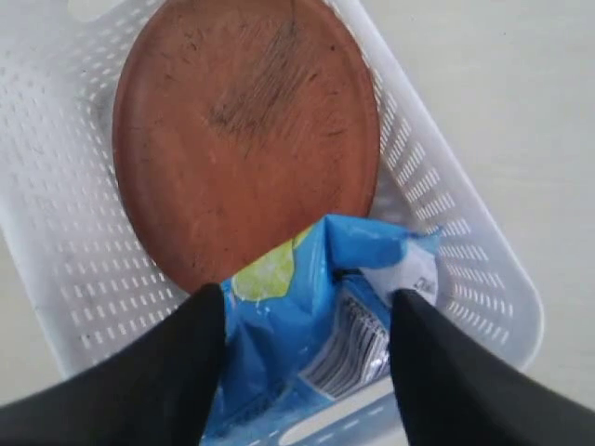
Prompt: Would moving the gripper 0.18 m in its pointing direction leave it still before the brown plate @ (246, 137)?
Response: No

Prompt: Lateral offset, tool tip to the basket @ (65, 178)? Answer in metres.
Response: Approximately 0.102 m to the left.

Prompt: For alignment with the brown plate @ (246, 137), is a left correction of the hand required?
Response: Yes

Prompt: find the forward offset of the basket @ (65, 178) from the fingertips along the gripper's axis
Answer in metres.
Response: I'd say 0.094 m.

